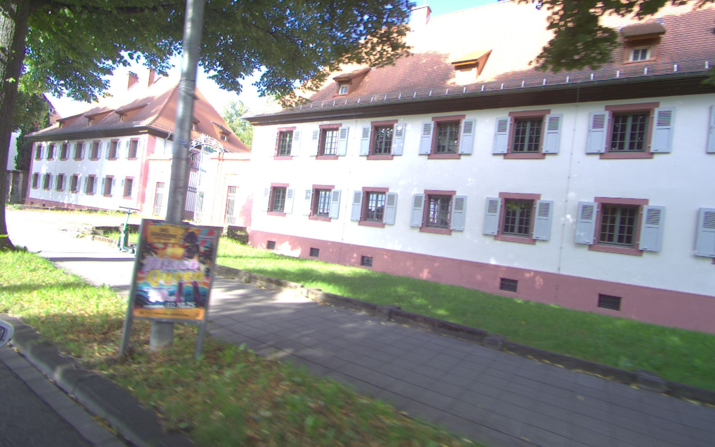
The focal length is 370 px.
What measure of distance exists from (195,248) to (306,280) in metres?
5.34

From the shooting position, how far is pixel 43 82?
11941 mm

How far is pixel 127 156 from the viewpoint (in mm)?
28924

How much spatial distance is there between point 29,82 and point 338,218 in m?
12.1

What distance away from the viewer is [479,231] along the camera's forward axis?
14.3 m

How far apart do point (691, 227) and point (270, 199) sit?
58.0 feet

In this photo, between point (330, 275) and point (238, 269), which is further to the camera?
point (330, 275)

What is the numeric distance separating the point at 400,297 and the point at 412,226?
25.7 ft

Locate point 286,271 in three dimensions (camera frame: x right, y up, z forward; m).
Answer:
(-1.88, -0.96, 9.60)

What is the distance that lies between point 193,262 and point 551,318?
23.9 feet

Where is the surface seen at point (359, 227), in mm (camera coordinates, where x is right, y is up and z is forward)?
(37, 263, 17177)

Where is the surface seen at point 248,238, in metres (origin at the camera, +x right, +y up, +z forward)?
(-6.30, -0.26, 20.96)

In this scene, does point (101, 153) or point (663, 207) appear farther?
point (101, 153)

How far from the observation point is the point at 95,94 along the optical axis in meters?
13.0

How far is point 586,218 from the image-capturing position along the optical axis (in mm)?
12401

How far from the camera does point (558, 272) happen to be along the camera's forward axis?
42.0 feet

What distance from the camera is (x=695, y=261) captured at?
35.8ft

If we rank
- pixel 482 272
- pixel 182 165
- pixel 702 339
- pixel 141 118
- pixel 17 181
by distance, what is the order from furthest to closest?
pixel 17 181
pixel 141 118
pixel 482 272
pixel 702 339
pixel 182 165

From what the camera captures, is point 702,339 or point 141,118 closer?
point 702,339

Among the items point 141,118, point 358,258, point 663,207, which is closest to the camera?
point 663,207

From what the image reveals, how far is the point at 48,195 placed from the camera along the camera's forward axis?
37.0m

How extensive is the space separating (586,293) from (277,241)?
14256 millimetres

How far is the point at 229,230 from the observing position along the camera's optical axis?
64.9ft
